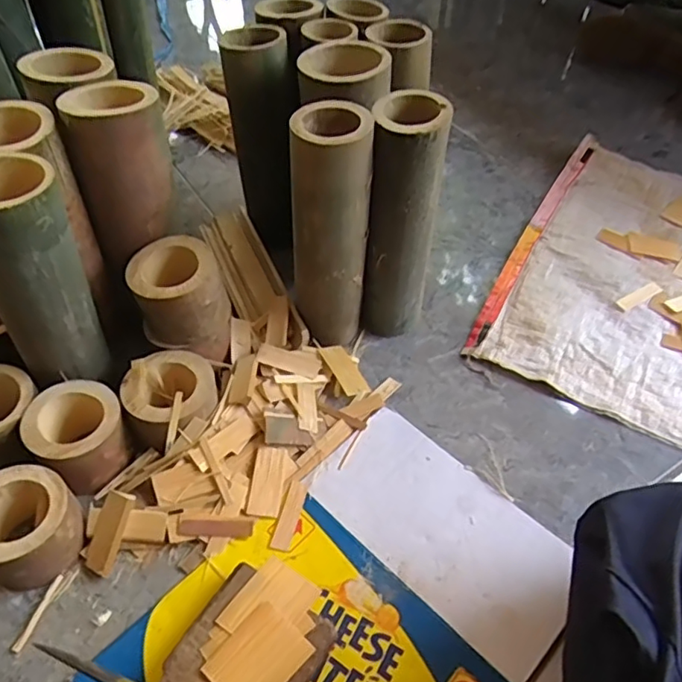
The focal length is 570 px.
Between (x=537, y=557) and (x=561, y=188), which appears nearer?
(x=537, y=557)

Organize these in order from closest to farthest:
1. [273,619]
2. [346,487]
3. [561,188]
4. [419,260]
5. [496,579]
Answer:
[273,619]
[496,579]
[346,487]
[419,260]
[561,188]

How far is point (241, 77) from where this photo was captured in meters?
0.672

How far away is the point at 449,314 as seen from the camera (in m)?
0.775

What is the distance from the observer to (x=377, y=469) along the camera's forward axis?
605mm

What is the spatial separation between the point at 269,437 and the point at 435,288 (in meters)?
0.338

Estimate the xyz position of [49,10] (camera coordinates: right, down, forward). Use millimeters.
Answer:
(-423, -479, 839)

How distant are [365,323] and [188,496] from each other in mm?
319

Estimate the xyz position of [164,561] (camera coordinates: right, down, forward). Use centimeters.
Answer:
(-16.9, 21.1, 53.8)

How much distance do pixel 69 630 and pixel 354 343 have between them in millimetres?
429

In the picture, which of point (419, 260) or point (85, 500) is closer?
point (85, 500)

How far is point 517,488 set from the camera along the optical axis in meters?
0.601

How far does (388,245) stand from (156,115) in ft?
0.883

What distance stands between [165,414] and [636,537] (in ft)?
1.396

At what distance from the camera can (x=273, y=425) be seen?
1.979 ft

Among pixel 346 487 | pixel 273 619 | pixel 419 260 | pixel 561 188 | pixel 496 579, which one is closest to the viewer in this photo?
pixel 273 619

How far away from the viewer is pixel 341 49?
0.655m

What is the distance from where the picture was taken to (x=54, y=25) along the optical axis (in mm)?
858

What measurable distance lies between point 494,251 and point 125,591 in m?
0.675

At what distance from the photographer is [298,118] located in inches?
21.66

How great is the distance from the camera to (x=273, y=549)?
1.803ft

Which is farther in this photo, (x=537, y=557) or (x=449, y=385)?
(x=449, y=385)

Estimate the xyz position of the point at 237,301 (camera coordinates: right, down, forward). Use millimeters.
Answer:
(-138, -52, 760)
